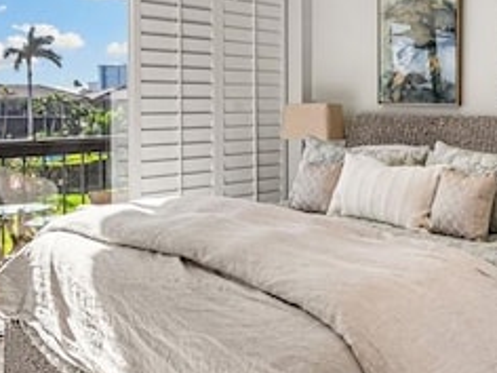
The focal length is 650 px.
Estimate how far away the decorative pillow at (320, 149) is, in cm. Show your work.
Edges: (301, 150), (344, 152)
Physical size ≈ 27.5 cm
Size in pixels = √((344 − 301)² + (152 − 150)²) = 43 px
Depth = focal length × physical size ÷ size in pixels = 650 × 27.5 ÷ 43 = 415.7 cm
